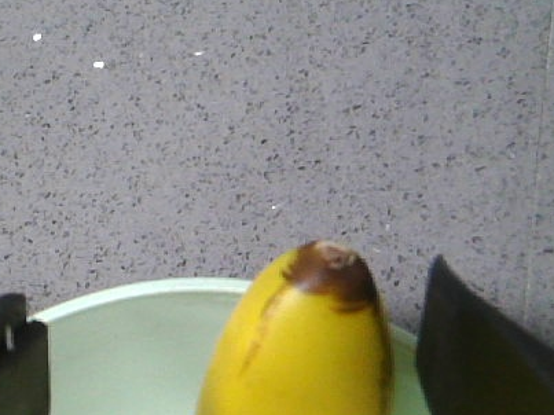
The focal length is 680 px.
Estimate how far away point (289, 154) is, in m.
0.294
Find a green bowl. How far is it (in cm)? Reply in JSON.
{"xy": [132, 345], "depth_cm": 19.3}
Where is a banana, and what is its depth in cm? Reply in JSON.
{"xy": [294, 400], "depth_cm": 12.5}
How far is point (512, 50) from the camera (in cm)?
29.5
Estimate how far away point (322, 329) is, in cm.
12.3
